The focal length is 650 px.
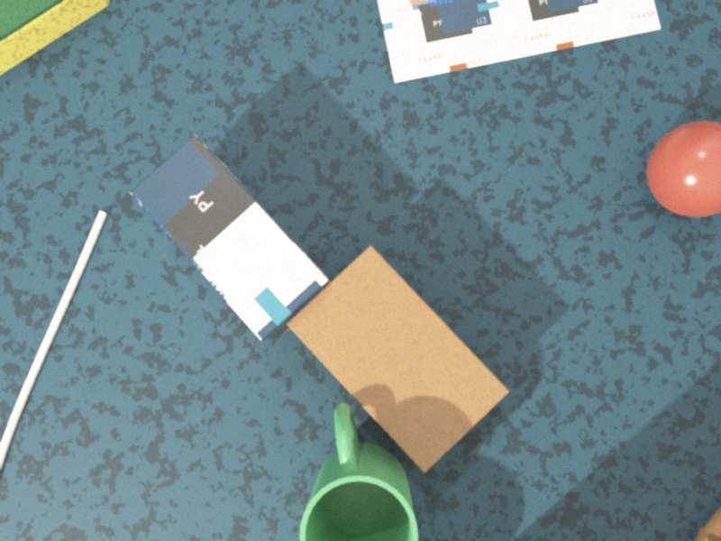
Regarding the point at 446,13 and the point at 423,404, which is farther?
the point at 446,13

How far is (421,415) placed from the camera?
1.387 ft

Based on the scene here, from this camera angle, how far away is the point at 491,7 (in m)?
0.507

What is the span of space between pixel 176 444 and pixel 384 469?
17.1 cm

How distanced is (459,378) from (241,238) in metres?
0.169

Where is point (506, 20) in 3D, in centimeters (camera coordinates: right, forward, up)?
(11.4, 50.6, 19.5)

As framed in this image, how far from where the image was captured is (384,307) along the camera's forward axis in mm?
429

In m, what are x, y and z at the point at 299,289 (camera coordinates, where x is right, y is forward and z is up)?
(-0.039, 0.417, -0.012)

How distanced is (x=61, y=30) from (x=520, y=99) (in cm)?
36.1

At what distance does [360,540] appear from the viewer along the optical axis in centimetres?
45.9

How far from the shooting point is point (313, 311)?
16.93 inches

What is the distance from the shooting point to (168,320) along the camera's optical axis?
1.617 feet

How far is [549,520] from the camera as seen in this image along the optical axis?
47.5cm

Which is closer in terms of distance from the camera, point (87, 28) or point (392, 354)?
point (392, 354)

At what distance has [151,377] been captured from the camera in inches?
19.28

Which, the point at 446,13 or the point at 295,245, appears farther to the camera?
the point at 446,13

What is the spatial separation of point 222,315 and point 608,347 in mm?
292

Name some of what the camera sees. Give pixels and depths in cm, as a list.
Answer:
- box [397,358]: 42.6 cm
- mug [359,499]: 47.5 cm
